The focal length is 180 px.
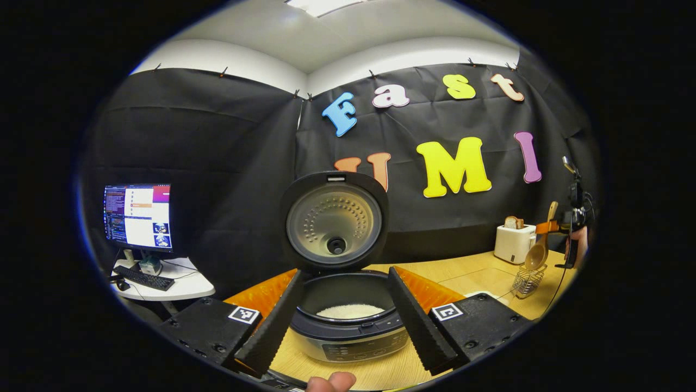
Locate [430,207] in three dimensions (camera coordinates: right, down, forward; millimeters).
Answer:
(377, 50, 708)

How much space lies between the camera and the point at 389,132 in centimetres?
81.6

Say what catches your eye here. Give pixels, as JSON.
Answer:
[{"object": "spoon", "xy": [539, 252]}, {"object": "holder", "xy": [527, 280]}]

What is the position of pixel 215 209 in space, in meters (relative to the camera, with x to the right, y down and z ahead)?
(-0.669, 0.069, 0.690)

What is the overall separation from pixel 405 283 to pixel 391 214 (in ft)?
2.29

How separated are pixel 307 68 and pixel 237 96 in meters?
1.26

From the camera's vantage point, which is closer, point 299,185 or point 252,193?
point 299,185

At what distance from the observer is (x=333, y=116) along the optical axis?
973mm

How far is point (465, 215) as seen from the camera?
2.067ft

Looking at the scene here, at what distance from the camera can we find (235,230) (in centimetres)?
76.1

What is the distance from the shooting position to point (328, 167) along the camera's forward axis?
38.41 inches

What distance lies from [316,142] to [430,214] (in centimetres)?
80.2

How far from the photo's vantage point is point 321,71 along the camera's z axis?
4.643ft

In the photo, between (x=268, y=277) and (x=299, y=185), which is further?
(x=268, y=277)

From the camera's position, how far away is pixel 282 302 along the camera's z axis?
0.09m

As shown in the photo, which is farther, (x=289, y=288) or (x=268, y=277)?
(x=268, y=277)

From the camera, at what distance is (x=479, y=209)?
1.958 feet

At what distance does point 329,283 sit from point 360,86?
117.9cm
